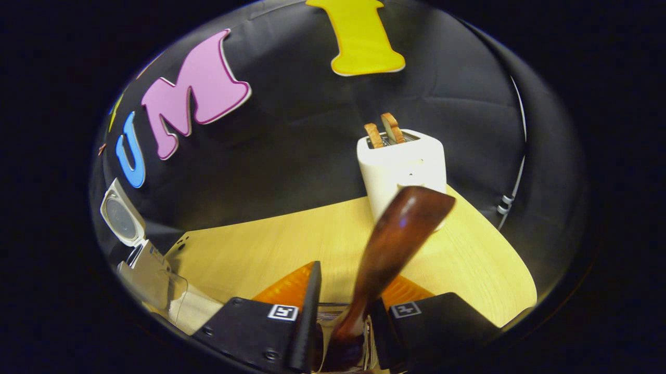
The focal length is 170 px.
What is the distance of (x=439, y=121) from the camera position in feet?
0.936

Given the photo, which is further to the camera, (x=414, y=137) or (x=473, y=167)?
(x=473, y=167)

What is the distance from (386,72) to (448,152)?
0.248m

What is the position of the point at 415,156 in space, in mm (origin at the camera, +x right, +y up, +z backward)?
(94, 47, -170)

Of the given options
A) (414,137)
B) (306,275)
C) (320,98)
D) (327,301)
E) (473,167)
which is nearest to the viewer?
(306,275)

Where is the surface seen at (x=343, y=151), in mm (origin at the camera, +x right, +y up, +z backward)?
(20, 97, -345)

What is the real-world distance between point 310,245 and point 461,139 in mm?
424

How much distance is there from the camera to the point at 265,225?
42.8cm

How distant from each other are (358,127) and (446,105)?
0.215m

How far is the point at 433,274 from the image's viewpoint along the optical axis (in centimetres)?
16.3

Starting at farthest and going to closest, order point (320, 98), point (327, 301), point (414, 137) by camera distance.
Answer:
1. point (320, 98)
2. point (414, 137)
3. point (327, 301)

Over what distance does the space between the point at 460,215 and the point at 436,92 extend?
0.960ft

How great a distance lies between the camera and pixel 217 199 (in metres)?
0.400

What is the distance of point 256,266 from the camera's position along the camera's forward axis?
0.925 ft

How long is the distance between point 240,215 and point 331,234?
0.312 m

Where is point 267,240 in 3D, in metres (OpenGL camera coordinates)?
(-0.156, -0.130, -0.355)

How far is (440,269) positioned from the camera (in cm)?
16.4

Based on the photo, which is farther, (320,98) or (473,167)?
(473,167)

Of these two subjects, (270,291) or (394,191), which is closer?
(270,291)

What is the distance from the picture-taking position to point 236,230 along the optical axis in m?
0.448

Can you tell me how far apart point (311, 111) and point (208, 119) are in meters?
0.214

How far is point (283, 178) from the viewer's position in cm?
37.2

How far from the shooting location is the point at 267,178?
36.7cm
